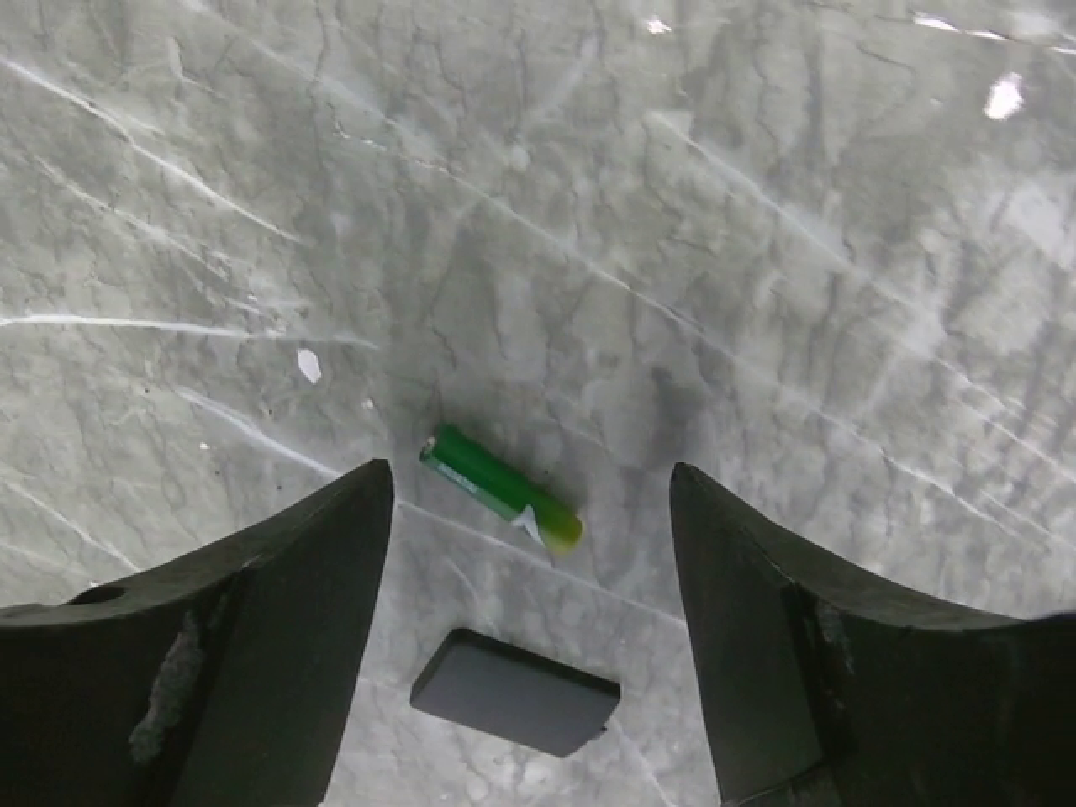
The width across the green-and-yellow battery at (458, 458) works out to 1 centimeter.
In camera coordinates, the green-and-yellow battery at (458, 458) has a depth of 15 centimeters.
